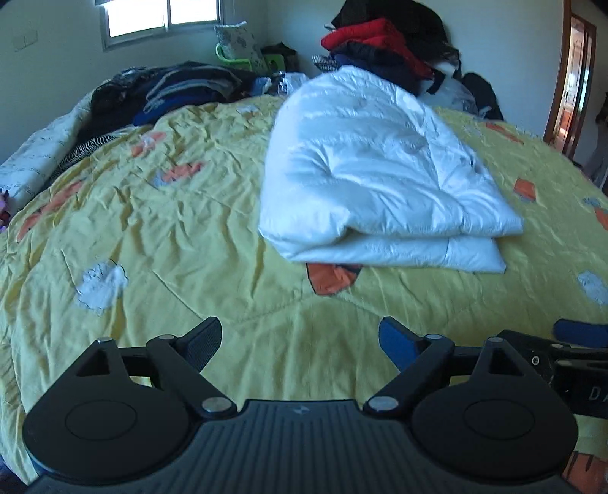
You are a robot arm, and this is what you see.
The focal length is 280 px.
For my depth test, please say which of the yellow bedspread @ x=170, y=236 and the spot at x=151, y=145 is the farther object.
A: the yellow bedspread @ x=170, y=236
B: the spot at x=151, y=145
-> B
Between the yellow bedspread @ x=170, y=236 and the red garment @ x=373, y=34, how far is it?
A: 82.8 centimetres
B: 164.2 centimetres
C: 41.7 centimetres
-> B
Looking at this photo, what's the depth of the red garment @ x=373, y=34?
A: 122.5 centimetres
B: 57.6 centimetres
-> A
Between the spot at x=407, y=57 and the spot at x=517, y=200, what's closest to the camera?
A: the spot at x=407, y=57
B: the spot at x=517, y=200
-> B
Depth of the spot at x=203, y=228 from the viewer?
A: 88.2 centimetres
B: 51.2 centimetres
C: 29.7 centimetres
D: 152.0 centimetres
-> C
